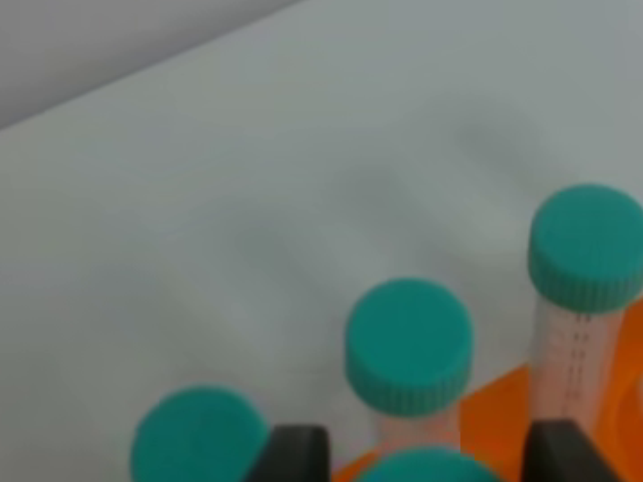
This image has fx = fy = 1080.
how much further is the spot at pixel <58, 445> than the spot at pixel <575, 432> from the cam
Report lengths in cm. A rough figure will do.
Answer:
About 17cm further away.
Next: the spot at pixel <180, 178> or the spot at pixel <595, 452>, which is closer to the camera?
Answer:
Closer: the spot at pixel <595, 452>
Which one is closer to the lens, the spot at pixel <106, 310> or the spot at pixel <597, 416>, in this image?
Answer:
The spot at pixel <597, 416> is closer to the camera.
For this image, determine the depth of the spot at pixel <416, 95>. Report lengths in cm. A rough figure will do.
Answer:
36cm.
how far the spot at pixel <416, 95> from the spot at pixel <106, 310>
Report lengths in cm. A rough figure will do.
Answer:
roughly 12cm
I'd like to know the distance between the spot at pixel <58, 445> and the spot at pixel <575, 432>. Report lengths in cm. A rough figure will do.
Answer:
Looks like 20cm.
